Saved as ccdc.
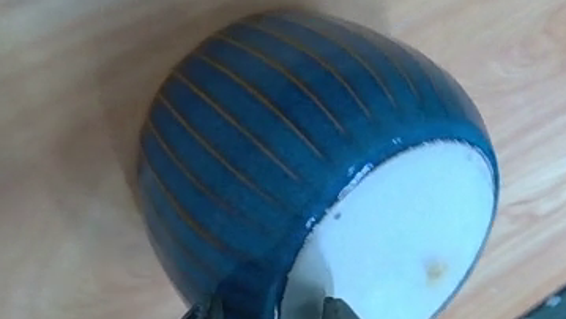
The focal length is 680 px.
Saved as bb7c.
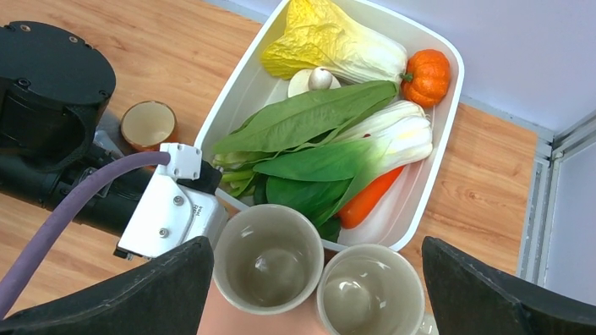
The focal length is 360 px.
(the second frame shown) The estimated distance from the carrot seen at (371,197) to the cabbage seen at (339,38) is 0.217 m.
